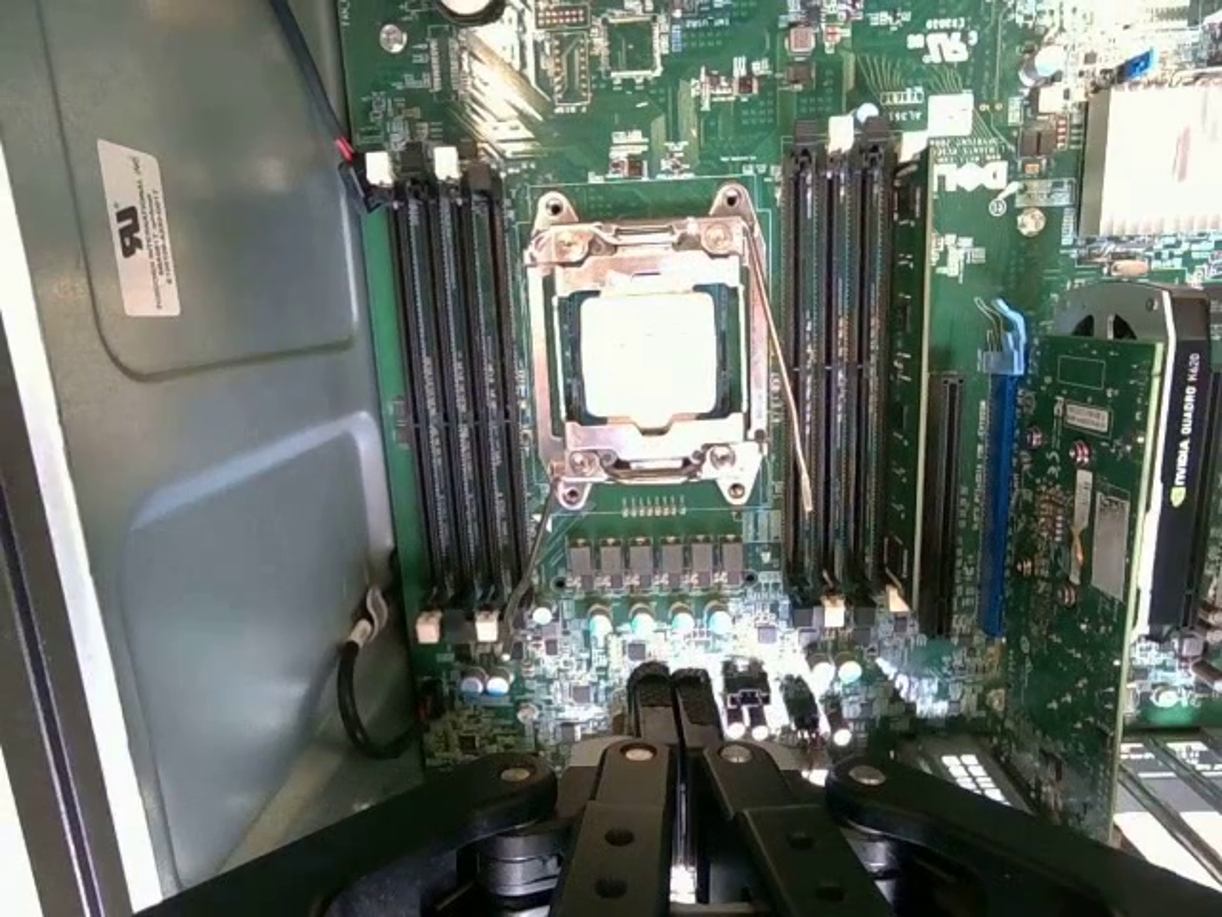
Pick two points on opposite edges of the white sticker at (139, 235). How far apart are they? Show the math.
Physical span ≈ 3.0 cm
Edge pixels: (126, 147), (152, 315)
Span in pixels = √((152 − 126)² + (315 − 147)²) = 170 px
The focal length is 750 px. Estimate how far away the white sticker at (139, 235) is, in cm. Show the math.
Depth = focal length × physical span ÷ span in pixels = 750 × 3.0 ÷ 170 = 13.2 cm
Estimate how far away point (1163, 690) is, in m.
0.265
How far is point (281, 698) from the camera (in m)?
0.190
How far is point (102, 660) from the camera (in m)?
0.110
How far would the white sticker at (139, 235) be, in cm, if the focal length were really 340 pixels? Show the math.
Depth = focal length × physical span ÷ span in pixels = 340 × 3.0 ÷ 170 = 6.0 cm
